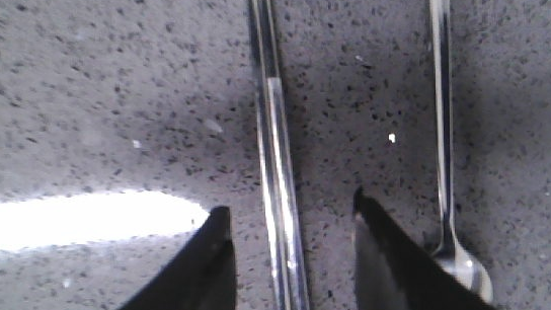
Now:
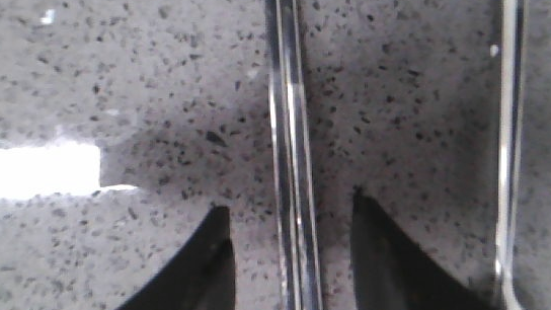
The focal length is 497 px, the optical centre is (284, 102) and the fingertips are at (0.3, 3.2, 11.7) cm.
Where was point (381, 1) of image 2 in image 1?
[338, 12]
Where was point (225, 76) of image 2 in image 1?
[218, 75]
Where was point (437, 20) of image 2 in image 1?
[382, 25]
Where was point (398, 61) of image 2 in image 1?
[354, 58]
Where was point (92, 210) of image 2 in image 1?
[114, 186]
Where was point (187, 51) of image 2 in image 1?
[188, 56]
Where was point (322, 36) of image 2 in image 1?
[293, 41]
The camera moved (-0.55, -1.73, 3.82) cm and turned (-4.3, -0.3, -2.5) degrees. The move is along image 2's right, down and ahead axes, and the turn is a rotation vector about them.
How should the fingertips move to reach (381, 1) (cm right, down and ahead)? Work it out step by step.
Match in image 1: (338, 12)
Lens distortion: small
Without the rotation = (338, 12) rotated by (4.3, 0.3, 2.5) degrees = (346, -25)
Disparity in x = 346 - 381 = -35 px
Pixels from centre = 346 - 284 = 62 px
Depth = (focal length * move right - pixels from centre * move ahead) / disparity = (497 * (-0.55) - 62 * 3.82) / (-35) = (-273.35 - 236.84) / (-35) = -510.19 / (-35) = 14.6 cm
Right of the camera = (x - centre x) * depth / focal length = (381 - 284) * 14.6 / 497 = 2.8 cm
Down from the camera = (y - centre y) * depth / focal length = (1 - 102) * 14.6 / 497 = -3.0 cm
From the fingertips = (right, down, depth) - fingertips = (2.8, -3.0, 14.6) - (0.3, 3.2, 11.7) = (2.5, -6.2, 2.9) cm
Is that point where the fingertips would close? no
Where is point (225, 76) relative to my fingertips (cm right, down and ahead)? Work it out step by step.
Match in image 1: (218, 75)
Lens distortion: small
Without the rotation = (218, 75) rotated by (4.3, 0.3, 2.5) degrees = (222, 35)
Disparity in y = 35 - 76 = -41 px
Pixels from centre = 35 - 102 = -67 px
Depth = (focal length * move down - pixels from centre * move ahead) / disparity = (497 * (-1.73) - (-67) * 3.82) / (-41) = (-859.81 - (-255.94)) / (-41) = -603.87 / (-41) = 14.7 cm
Right of the camera = (x - centre x) * depth / focal length = (225 - 284) * 14.7 / 497 = -1.7 cm
Down from the camera = (y - centre y) * depth / focal length = (76 - 102) * 14.7 / 497 = -0.8 cm
From the fingertips = (right, down, depth) - fingertips = (-1.7, -0.8, 14.7) - (0.3, 3.2, 11.7) = (-2.0, -4.0, 3.0) cm
Is that point where the fingertips would close? no
